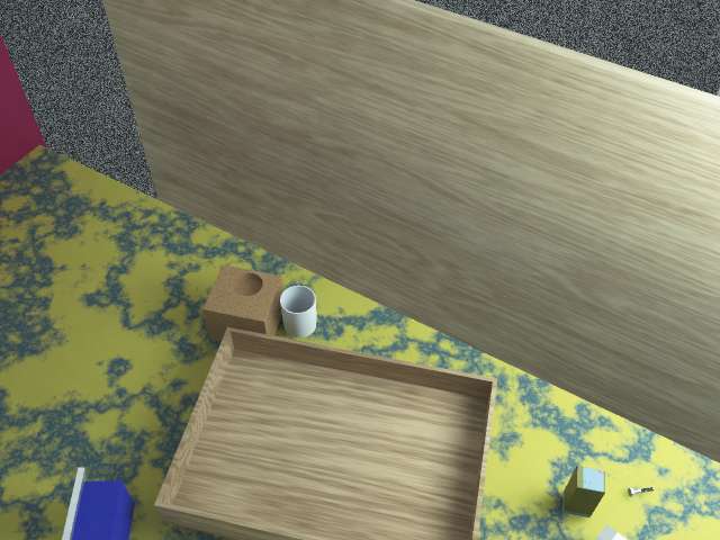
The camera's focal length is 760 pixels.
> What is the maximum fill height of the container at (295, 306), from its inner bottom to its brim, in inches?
2.4
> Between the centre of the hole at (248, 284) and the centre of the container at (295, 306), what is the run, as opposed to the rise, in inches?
3.0
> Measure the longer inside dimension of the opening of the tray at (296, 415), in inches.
15.0
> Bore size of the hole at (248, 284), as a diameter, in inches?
1.7
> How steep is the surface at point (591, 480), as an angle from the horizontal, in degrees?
0
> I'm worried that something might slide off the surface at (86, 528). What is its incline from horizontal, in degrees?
0
